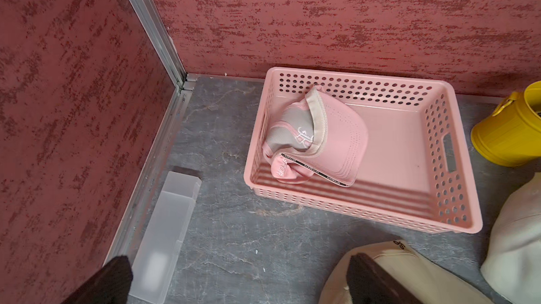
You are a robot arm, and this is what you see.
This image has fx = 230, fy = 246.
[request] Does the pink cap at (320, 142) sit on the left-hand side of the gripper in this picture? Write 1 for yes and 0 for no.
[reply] 0
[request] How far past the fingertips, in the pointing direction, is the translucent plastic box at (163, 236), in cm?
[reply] 22.9
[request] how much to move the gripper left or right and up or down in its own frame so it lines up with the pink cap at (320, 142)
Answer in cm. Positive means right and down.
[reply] (16.5, 13.0)
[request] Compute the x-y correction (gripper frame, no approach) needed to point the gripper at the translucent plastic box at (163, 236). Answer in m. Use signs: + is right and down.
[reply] (-0.136, 0.250)
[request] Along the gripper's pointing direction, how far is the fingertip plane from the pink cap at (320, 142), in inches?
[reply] 13.5
